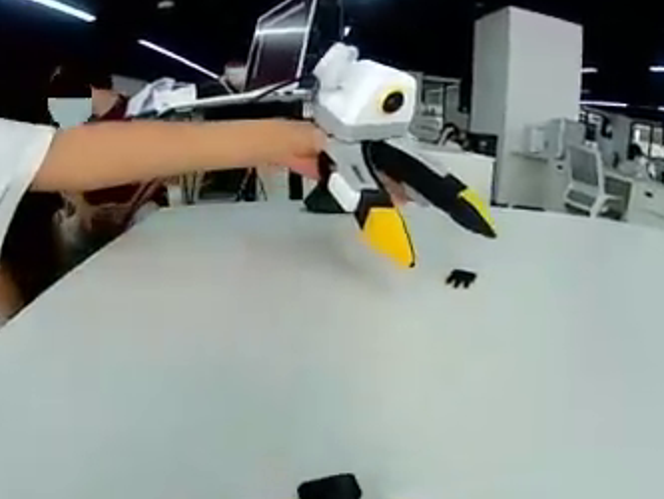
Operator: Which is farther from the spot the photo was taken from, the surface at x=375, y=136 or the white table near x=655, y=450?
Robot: I think the surface at x=375, y=136.
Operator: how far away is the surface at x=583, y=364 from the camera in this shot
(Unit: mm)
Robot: About 199 mm.
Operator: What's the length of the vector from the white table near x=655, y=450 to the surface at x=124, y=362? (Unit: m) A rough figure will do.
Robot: Close to 0.27 m.
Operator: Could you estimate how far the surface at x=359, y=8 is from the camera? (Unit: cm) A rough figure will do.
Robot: 515 cm, roughly.
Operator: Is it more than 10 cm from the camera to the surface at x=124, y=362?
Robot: yes
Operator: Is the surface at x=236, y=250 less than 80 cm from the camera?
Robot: yes
